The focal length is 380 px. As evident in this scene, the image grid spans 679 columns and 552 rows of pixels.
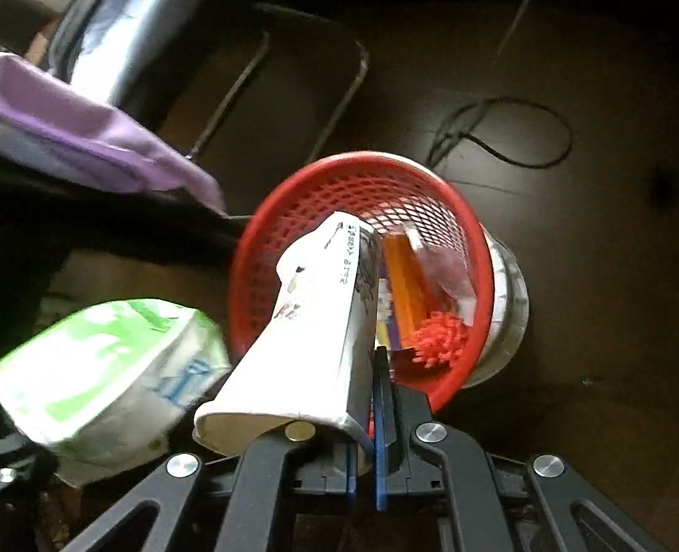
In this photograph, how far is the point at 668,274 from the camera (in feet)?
1.462

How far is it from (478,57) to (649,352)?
26.60 inches

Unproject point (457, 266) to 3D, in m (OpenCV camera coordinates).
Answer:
(0.092, -0.007, 0.284)

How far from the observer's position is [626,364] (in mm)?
463

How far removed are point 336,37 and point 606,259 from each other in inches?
34.08

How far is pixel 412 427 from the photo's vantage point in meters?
0.080

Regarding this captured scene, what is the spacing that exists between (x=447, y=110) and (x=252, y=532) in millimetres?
783

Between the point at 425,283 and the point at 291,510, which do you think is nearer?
the point at 291,510

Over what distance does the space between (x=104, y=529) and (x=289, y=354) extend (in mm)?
62

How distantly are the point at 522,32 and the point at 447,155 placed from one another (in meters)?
0.363

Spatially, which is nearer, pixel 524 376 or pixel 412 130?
pixel 524 376

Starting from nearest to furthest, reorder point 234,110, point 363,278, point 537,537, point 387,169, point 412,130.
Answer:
point 537,537
point 363,278
point 387,169
point 412,130
point 234,110

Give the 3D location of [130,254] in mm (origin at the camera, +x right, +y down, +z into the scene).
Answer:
(-200, -19, 321)

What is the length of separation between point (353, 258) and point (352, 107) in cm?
78.5

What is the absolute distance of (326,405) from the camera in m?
0.080

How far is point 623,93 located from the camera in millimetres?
513

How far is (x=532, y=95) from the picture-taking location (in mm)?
609

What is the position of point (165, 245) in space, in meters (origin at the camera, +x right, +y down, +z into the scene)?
(-0.168, -0.029, 0.338)

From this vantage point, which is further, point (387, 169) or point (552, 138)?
point (552, 138)

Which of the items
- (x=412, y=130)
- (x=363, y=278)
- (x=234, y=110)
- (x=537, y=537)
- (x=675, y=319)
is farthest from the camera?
(x=234, y=110)

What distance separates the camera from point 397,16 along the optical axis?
31.60 inches

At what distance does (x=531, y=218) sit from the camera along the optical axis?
585mm

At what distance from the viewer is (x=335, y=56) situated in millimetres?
872
